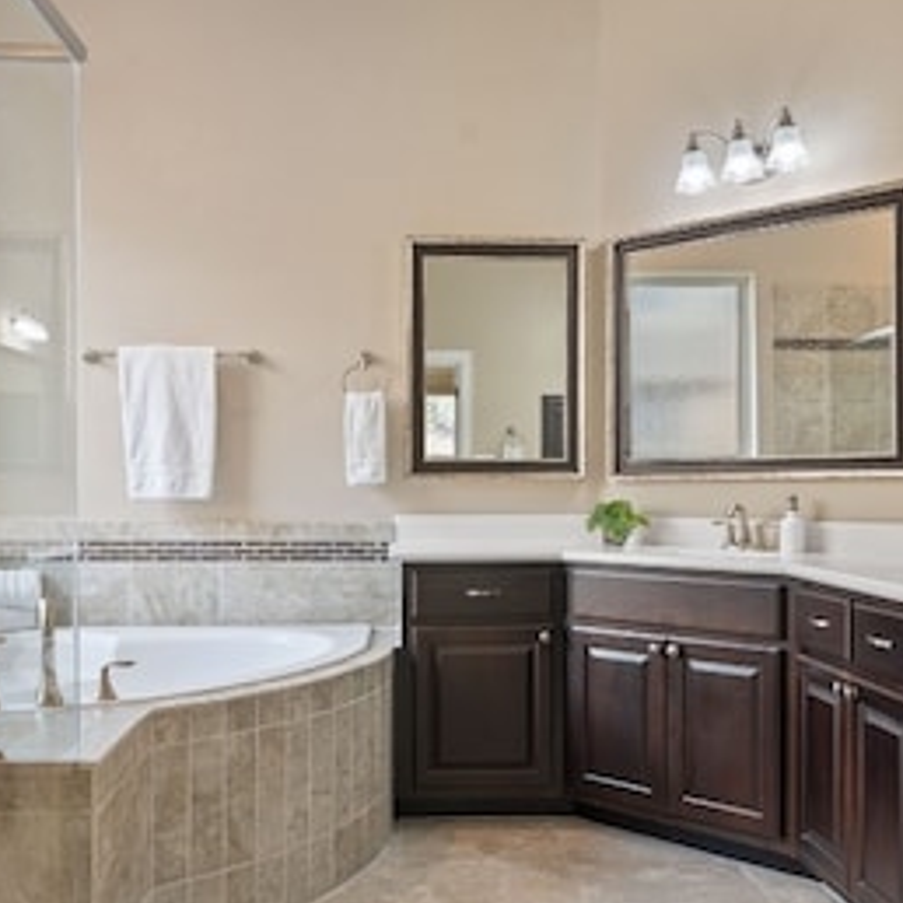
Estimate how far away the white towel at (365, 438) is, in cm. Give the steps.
Endpoints: (363, 389), (366, 486)
True size ≈ 33.3 cm
Size in the image = √((366 - 363)² + (486 - 389)²) = 97 px
Focal length ≈ 1050 px
Distance = focal length × true size / size in the image = 1050 × 33.3 / 97 = 360.5 cm
